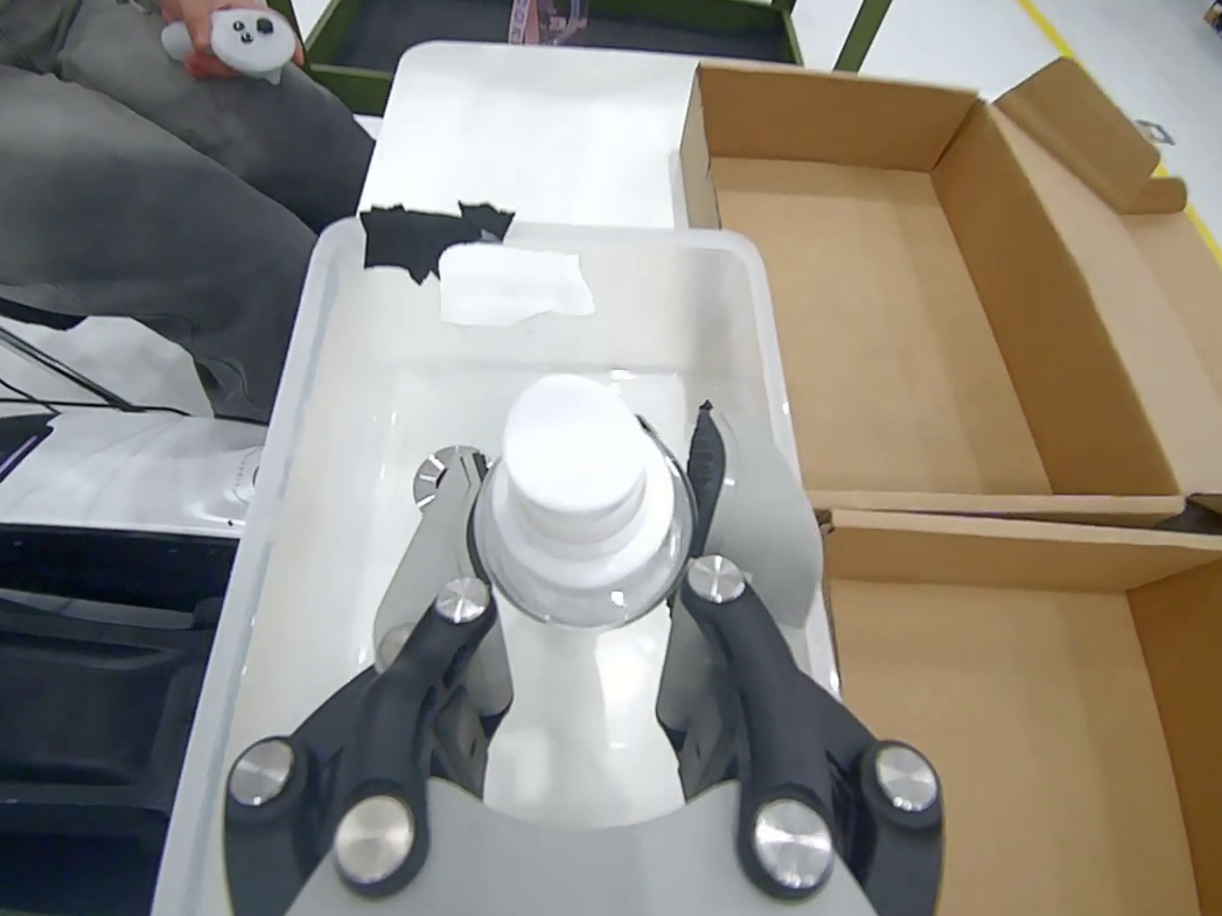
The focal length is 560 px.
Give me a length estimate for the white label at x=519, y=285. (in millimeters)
72

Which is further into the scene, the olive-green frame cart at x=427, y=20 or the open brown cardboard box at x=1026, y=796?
olive-green frame cart

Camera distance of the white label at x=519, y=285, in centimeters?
27.3

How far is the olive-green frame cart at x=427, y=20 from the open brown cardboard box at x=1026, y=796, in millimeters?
1083

